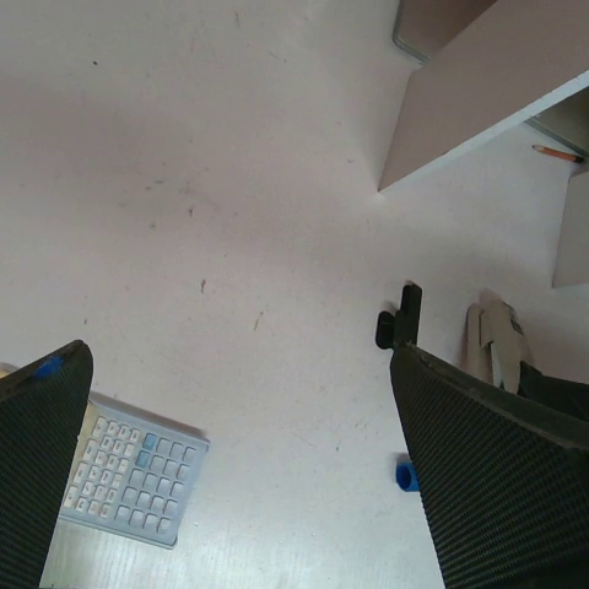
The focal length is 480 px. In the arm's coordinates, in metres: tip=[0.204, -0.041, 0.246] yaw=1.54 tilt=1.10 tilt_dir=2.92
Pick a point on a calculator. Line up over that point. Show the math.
Calculator: at (138, 459)
Going straight down, the gripper lands at: (131, 371)
Gap right in the picture ≈ 0.006 m
Gap up in the picture ≈ -0.064 m
Picture right, in the arm's axes = (cos(yaw), sin(yaw)) = (cos(1.54), sin(1.54)) = (0.031, 1.000)
Picture up, in the arm's axes = (-sin(yaw), cos(yaw)) = (-1.000, 0.031)
Move = gap right × picture right + gap up × picture up = 0.006 × (0.031, 1.000) + (-0.064) × (-1.000, 0.031) = (0.064, 0.004) m
New position = tip + move = (0.204, -0.041) + (0.064, 0.004) = (0.268, -0.037) m
Distance to move = √(0.064² + 0.004²) = 0.064 m
Lined up before moving (within 0.02 m)? 0.064 ≥ 0.02, so no
